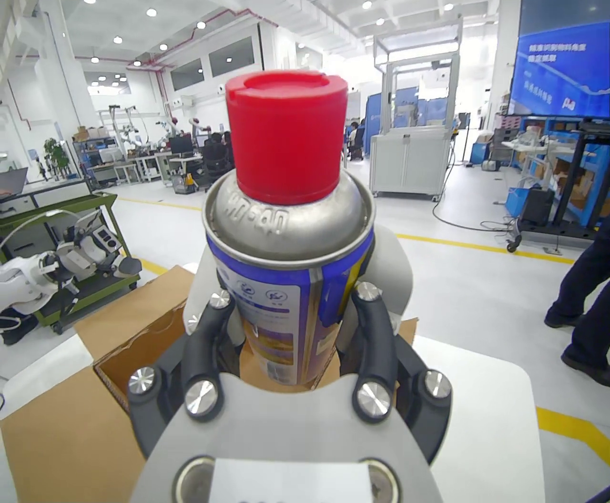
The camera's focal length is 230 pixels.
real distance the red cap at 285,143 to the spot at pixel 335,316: 2.7 inches
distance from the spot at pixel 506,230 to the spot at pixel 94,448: 112.8 inches
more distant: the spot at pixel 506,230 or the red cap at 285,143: the spot at pixel 506,230
